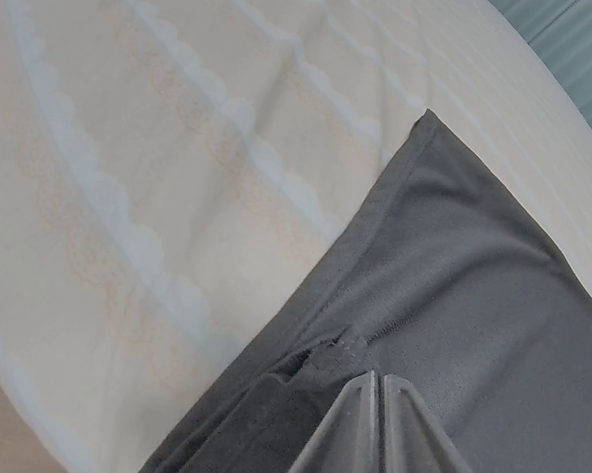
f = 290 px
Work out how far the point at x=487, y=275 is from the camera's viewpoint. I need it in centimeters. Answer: 17.8 centimeters
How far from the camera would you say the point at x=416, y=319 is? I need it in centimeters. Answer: 14.7 centimeters
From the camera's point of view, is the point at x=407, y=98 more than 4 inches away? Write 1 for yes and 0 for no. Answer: 1
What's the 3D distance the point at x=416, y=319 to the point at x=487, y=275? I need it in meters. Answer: 0.079 meters
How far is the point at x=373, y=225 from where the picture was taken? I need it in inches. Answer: 6.2 inches
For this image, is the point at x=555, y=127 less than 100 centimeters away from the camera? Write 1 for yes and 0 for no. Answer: 1
